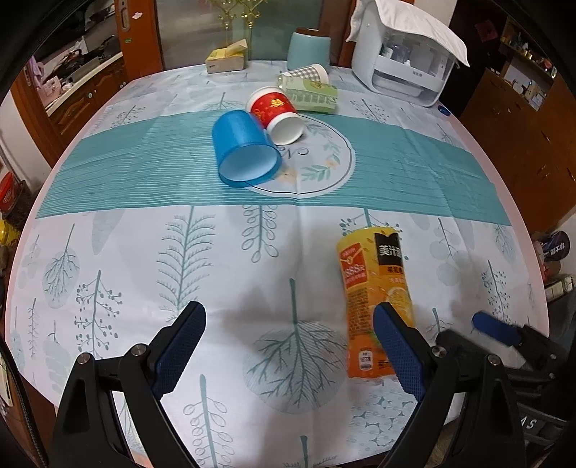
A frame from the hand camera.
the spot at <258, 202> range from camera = 249 millimetres
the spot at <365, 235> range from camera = 174 millimetres
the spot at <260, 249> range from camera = 223 millimetres
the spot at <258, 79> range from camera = 423 millimetres
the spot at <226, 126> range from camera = 230 millimetres
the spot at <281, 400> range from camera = 158 millimetres
